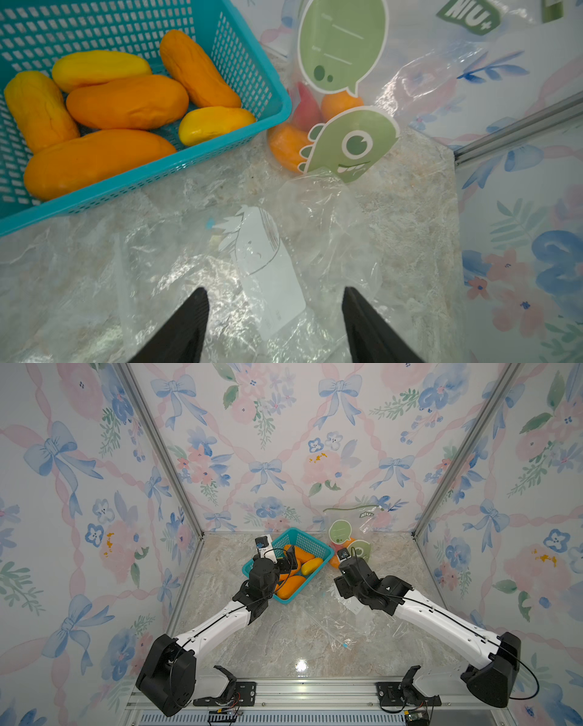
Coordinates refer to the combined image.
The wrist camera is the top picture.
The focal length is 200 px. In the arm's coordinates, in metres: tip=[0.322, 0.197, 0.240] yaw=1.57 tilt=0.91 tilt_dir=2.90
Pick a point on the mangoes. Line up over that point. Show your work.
Mangoes: pixel (126, 102)
Spot straight below the gripper: (233, 283)
Offset right in the image ~ -0.170 m
Offset up in the image ~ 0.209 m
Image right, in the arm's axes = (cos(yaw), sin(yaw)) = (cos(1.57), sin(1.57)) = (0.001, 1.000)
Image up, in the arm's axes = (-sin(yaw), cos(yaw)) = (-1.000, 0.001)
Move = offset right * image right + offset up * image up = -0.170 * (0.001, 1.000) + 0.209 * (-1.000, 0.001) = (-0.209, -0.170) m
Goal = tip + move = (0.322, 0.197) + (-0.209, -0.170) = (0.113, 0.027) m
Length of the move = sqrt((-0.209)**2 + (-0.170)**2) = 0.269 m
Lined up before the move (within 0.02 m)? 0.269 >= 0.02, so no
